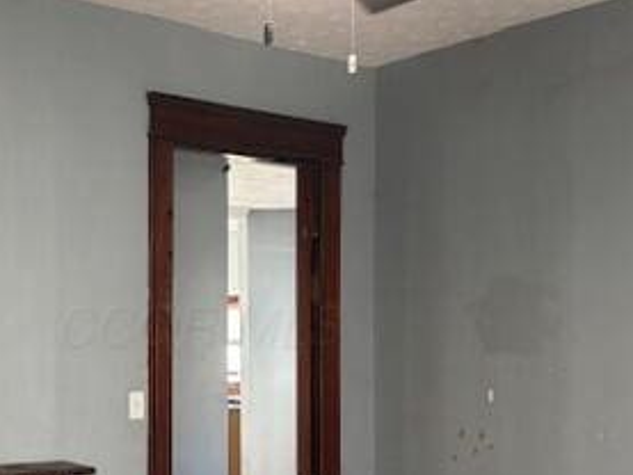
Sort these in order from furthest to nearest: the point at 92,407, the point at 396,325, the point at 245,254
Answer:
1. the point at 245,254
2. the point at 396,325
3. the point at 92,407

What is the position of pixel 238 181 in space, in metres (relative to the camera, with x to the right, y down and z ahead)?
(-0.55, -0.39, 7.88)

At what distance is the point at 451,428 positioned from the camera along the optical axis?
15.3ft

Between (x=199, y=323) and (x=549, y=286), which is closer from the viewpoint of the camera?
(x=549, y=286)

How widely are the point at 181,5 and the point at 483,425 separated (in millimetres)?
2027

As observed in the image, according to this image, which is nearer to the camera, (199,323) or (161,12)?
(161,12)

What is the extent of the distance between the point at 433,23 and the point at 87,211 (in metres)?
1.53

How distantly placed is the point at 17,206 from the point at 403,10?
159 cm

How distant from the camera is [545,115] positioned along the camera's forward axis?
4.44m

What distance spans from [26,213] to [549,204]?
196cm

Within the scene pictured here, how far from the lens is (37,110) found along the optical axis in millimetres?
3958

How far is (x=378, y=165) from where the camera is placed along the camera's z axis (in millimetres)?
5087

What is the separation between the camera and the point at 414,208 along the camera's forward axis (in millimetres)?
4906

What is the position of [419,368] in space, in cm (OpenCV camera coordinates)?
(44, 56, 482)

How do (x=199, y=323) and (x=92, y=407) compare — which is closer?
(x=92, y=407)

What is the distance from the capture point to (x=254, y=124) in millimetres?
4594

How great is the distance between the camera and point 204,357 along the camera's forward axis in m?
5.70

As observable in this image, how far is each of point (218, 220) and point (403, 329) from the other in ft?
4.32

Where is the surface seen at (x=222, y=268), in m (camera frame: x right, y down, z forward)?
(-0.49, 0.16, 5.78)

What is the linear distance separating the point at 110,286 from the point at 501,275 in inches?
61.2

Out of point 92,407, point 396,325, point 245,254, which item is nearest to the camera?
point 92,407

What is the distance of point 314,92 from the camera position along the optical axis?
192 inches

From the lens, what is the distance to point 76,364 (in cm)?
398
